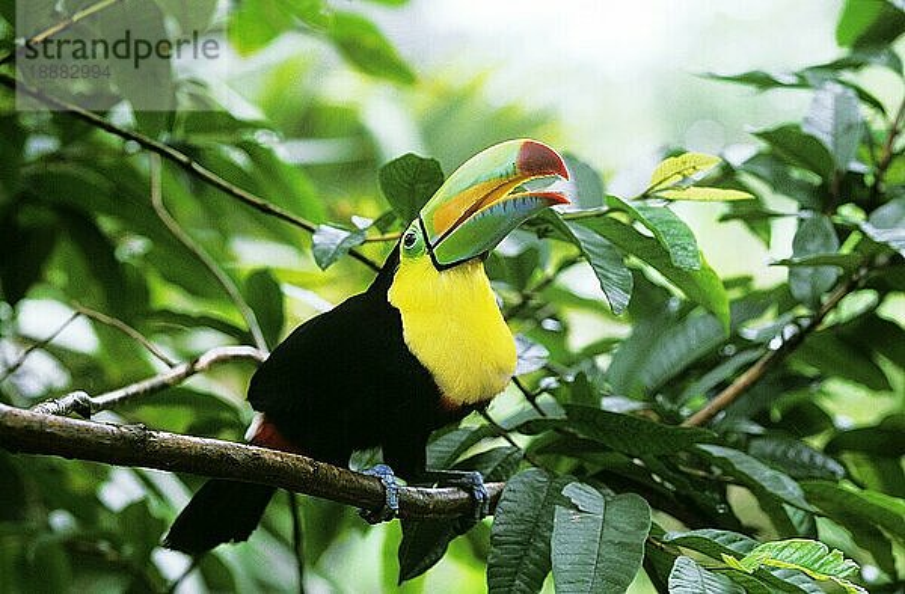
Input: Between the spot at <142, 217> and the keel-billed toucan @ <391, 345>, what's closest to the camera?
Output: keel-billed toucan @ <391, 345>
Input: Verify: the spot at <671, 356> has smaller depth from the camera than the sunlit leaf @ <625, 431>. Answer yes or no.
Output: no
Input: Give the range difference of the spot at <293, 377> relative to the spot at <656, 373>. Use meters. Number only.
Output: -0.27
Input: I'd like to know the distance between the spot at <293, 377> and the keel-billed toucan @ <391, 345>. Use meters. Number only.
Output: 0.09
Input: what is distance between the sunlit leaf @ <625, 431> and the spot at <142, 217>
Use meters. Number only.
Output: 0.65
